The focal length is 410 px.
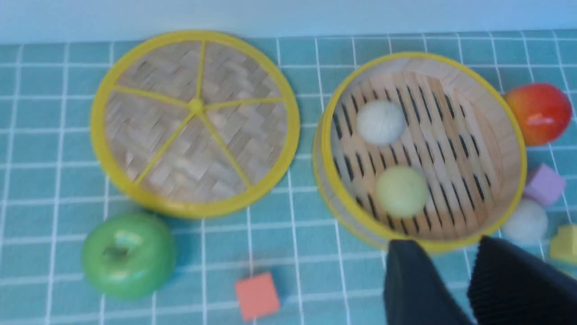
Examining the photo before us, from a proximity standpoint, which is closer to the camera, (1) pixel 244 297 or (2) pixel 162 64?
(1) pixel 244 297

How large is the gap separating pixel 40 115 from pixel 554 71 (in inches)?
25.62

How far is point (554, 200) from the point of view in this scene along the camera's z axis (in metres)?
0.463

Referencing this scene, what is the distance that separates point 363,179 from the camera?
1.448ft

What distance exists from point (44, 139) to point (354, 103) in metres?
0.339

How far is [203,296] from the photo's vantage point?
0.413m

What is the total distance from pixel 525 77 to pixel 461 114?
150mm

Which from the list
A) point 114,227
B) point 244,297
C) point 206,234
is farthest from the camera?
point 206,234

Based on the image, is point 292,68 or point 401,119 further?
point 292,68

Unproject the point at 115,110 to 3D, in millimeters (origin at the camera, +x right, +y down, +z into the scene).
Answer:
(-187, -60, 434)

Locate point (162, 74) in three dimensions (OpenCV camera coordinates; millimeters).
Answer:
(-140, -102, 444)

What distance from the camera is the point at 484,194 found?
45.6 cm

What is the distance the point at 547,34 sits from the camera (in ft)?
1.904

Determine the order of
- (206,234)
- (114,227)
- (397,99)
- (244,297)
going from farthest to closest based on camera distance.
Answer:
1. (397,99)
2. (206,234)
3. (244,297)
4. (114,227)

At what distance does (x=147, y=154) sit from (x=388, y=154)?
259 mm

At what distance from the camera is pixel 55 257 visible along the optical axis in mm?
404

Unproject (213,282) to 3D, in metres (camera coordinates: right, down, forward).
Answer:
(-0.080, 0.118, 0.418)

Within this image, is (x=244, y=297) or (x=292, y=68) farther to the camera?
(x=292, y=68)

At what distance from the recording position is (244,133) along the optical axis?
17.24 inches

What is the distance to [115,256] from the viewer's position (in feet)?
1.139

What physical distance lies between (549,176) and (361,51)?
26.6cm

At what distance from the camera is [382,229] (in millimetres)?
391
